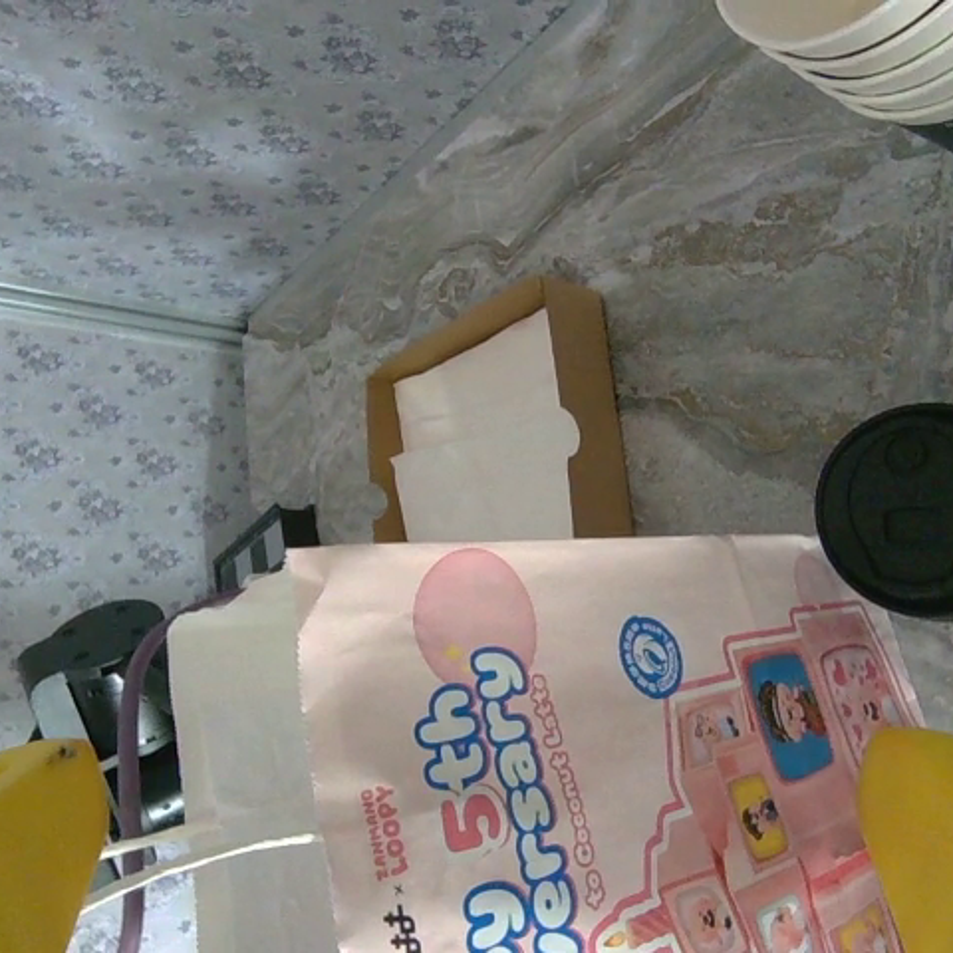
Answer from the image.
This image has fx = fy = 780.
Is the takeout coffee seen at x=948, y=513 beyond where the jaws end up after a 43 cm advance along their pointing direction? no
Measure the sideways offset of the paper bag seen at x=511, y=656 from the jaws. Round it. Relative to the jaws, the side-to-side position of the paper bag seen at x=511, y=656 is 1 cm right.
What lateral correction lines the TCP up with the takeout coffee seen at x=948, y=513? Round it. In the left-right direction, the takeout coffee seen at x=948, y=513 is displaced from the claw by 18 cm right.
